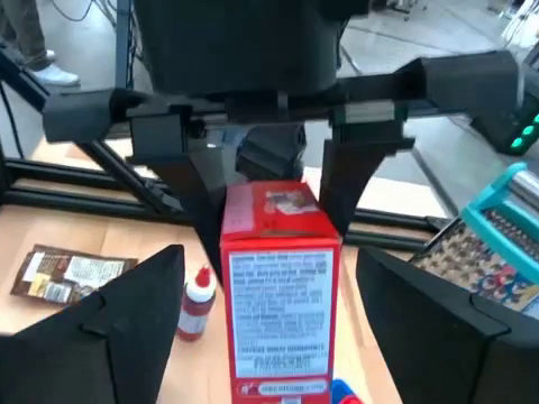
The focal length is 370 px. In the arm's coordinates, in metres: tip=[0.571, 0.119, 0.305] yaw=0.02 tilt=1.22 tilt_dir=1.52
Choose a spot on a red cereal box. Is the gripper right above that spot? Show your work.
Red cereal box: at (281, 237)
Going straight down, the gripper lands at: (242, 342)
Error right in the picture ≈ 0.005 m
Error up in the picture ≈ 0.020 m
Picture right, in the arm's axes = (cos(yaw), sin(yaw)) = (cos(0.02), sin(0.02)) = (1.000, 0.020)
Picture up, in the arm's axes = (-sin(yaw), cos(yaw)) = (-0.020, 1.000)
Move = error right · picture right + error up · picture up = 0.005 · (1.000, 0.020) + 0.020 · (-0.020, 1.000) = (0.005, 0.020) m
New position = tip + move = (0.571, 0.119) + (0.005, 0.020) = (0.576, 0.139) m
Length of the move = √(0.005² + 0.020²) = 0.021 m
Lined up (within 0.02 m)? 0.021 ≥ 0.02, so no
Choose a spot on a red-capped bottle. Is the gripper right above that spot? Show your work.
Red-capped bottle: at (199, 297)
Going straight down, the gripper lands at: (242, 342)
Error right in the picture ≈ -0.006 m
Error up in the picture ≈ 0.136 m
Picture right, in the arm's axes = (cos(yaw), sin(yaw)) = (cos(0.02), sin(0.02)) = (1.000, 0.020)
Picture up, in the arm's axes = (-sin(yaw), cos(yaw)) = (-0.020, 1.000)
Move = error right · picture right + error up · picture up = -0.006 · (1.000, 0.020) + 0.136 · (-0.020, 1.000) = (-0.009, 0.136) m
New position = tip + move = (0.571, 0.119) + (-0.009, 0.136) = (0.562, 0.255) m
Length of the move = √((-0.009)² + 0.136²) = 0.136 m
Lined up (within 0.02 m)? 0.136 ≥ 0.02, so no
